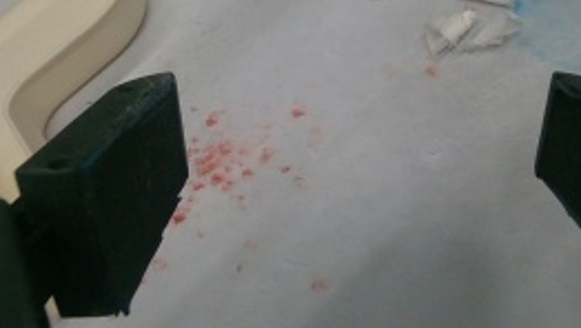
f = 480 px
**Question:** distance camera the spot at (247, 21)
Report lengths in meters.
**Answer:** 0.195 m.

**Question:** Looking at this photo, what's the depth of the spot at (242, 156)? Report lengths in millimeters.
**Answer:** 161 mm.

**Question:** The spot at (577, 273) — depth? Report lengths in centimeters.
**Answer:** 10.9 cm.

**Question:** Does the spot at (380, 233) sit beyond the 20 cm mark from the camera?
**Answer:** No.

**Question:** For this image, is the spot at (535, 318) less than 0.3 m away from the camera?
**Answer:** Yes.

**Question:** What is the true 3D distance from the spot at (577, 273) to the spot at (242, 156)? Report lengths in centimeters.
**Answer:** 10.2 cm.

